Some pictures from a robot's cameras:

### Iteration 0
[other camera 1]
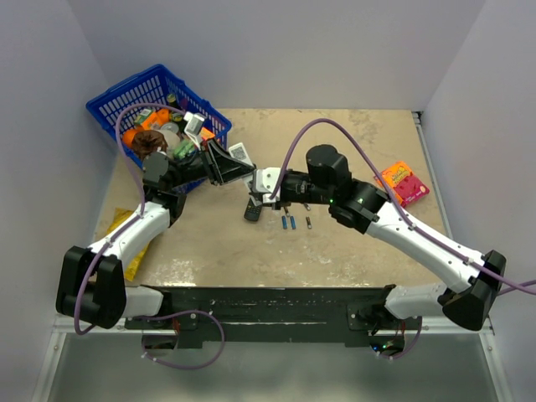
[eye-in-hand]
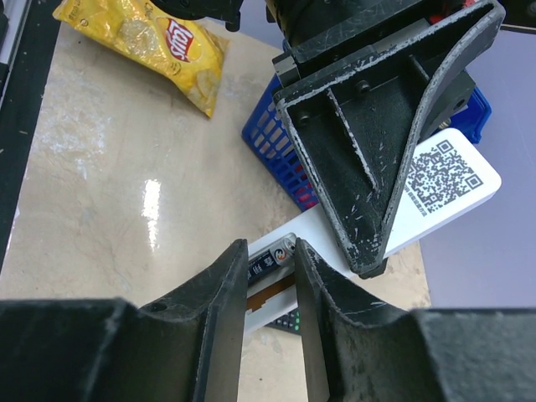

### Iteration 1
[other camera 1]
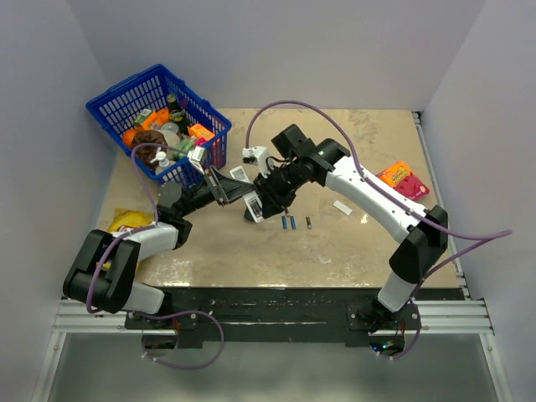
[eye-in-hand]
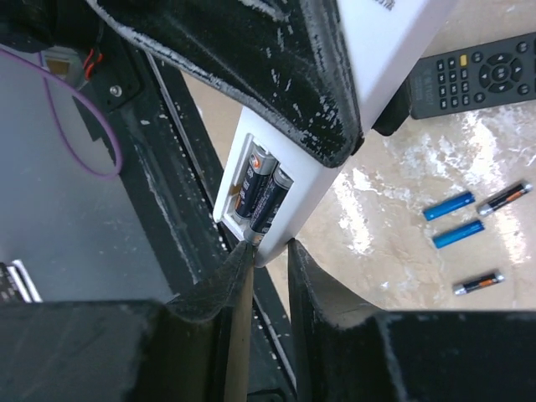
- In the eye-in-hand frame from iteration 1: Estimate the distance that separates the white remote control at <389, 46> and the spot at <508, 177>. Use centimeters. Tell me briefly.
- Around 26.6 centimetres.
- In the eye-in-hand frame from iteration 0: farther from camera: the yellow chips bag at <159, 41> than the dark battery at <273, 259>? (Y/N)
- Y
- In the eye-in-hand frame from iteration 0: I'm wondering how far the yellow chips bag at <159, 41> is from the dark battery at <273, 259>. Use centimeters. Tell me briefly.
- Roughly 43.0 centimetres in a straight line.
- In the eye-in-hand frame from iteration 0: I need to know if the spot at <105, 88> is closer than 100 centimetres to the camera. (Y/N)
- Y
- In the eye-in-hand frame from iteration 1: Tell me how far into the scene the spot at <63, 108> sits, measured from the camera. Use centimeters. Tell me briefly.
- 44.5 centimetres, roughly.
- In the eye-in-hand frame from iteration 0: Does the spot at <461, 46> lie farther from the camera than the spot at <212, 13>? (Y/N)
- N
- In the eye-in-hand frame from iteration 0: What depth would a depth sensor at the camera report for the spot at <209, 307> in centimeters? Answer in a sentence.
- I'd say 7.3 centimetres.
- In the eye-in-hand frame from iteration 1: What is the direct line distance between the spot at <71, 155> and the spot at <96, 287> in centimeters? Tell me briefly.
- About 20.8 centimetres, straight-line.
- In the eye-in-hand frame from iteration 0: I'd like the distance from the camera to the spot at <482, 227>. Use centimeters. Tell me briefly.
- Estimated at 61.1 centimetres.
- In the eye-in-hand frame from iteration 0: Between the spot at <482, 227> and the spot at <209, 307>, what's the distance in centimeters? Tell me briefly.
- Roughly 67.2 centimetres.
